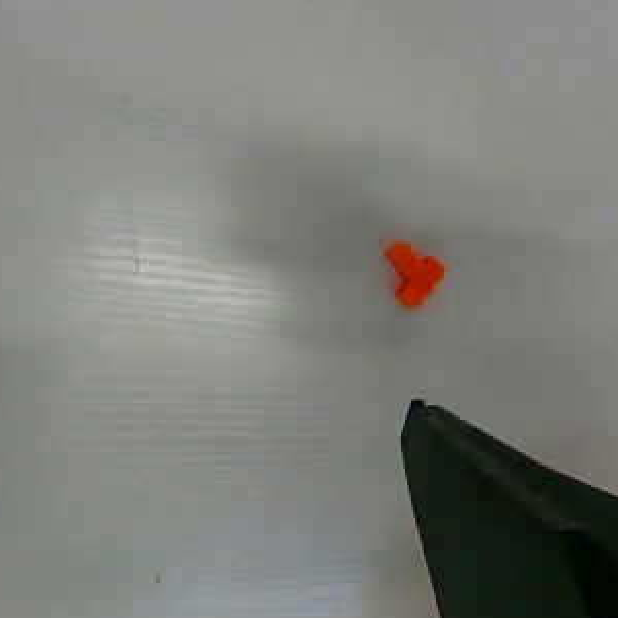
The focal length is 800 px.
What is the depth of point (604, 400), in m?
0.402
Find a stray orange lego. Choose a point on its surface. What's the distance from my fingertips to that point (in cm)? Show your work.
Where the fingertips would meet: at (169, 422), depth ≈ 14.9 cm
Stray orange lego: at (418, 271), depth ≈ 35.7 cm
Ahead = object depth − fingertip depth = 35.7 − 14.9 = 20.8 cm
Right of the fingertips ≈ 10.1 cm
Down from the fingertips ≈ -4.1 cm
Straight-line distance = √(ahead² + right² + down²) = √(20.8² + 10.1² + (-4.1)²) = 23.5 cm
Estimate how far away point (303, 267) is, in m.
0.345
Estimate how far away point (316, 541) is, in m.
0.355
